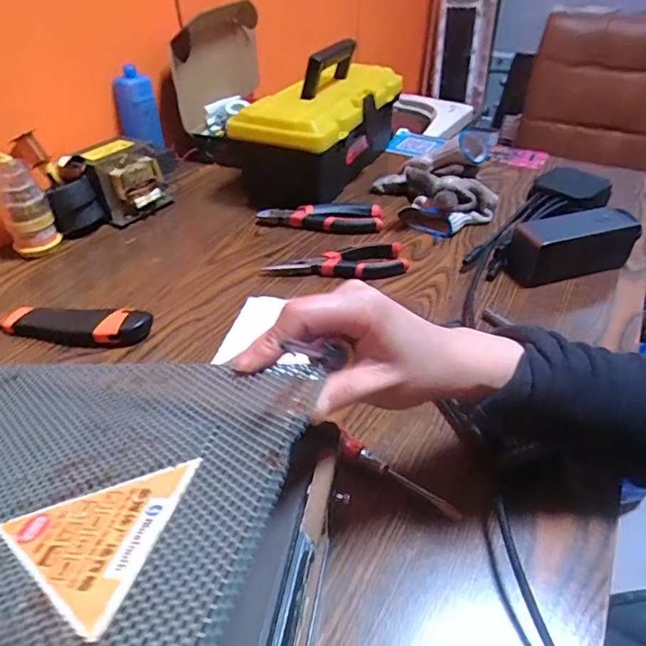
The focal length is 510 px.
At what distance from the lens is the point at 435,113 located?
1.208 m

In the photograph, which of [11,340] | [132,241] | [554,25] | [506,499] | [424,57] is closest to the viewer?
[506,499]

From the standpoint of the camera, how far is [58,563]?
182 millimetres

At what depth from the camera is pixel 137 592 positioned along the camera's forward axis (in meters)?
0.175

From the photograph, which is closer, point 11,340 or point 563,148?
point 11,340

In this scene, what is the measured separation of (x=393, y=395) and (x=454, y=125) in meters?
1.080

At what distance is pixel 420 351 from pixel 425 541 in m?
0.147

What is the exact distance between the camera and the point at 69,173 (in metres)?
0.614

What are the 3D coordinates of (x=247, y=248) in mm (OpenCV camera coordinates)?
(-91, -90, 621)

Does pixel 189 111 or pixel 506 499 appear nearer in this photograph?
pixel 506 499

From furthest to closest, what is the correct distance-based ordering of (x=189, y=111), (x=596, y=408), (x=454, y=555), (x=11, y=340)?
(x=189, y=111), (x=11, y=340), (x=454, y=555), (x=596, y=408)

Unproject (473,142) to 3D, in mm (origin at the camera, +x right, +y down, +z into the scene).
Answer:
(197, -237, 670)

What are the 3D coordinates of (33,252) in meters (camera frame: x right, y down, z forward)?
(-0.337, -0.082, 0.594)

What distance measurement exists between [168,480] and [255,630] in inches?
3.01

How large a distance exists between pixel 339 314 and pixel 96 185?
0.510m

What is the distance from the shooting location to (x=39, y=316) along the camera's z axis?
49.3 centimetres

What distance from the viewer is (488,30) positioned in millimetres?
1471

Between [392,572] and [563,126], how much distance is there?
109.3 cm

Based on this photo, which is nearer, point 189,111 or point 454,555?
point 454,555

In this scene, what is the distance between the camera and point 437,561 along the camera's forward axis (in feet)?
1.074

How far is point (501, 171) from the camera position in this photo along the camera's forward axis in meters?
0.763

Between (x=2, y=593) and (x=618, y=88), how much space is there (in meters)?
1.147

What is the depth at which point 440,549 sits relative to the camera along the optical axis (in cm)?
33.3
